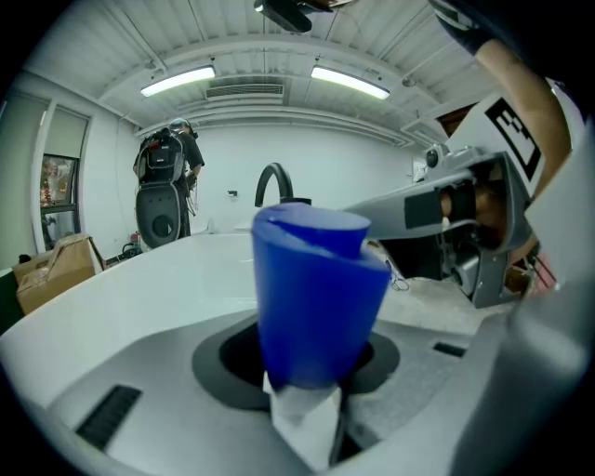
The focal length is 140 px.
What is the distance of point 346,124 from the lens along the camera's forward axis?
2148 mm

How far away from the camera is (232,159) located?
7.547 ft

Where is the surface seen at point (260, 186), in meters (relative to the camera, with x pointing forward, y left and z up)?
(0.358, 0.096, 0.145)

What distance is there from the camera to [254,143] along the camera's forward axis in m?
2.29

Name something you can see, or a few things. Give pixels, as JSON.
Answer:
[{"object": "bottle", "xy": [316, 298]}]

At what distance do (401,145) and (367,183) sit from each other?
150.4 centimetres

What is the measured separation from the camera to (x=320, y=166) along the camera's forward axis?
2.60 m

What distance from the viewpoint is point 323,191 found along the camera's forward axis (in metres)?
2.73

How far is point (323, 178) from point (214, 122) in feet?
8.07

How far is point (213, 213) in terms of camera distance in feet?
8.07

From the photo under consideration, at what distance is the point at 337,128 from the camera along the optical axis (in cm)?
235.1

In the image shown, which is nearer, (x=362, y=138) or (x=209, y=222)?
(x=209, y=222)

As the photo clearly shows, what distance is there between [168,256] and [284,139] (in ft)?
8.91

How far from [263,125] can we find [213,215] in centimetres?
198.9

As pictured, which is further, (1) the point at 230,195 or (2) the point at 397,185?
(2) the point at 397,185

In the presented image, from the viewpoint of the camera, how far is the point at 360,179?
2.79 metres

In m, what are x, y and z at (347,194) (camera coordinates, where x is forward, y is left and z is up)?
(2.822, -1.083, 0.968)

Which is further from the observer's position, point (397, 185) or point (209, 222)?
point (397, 185)
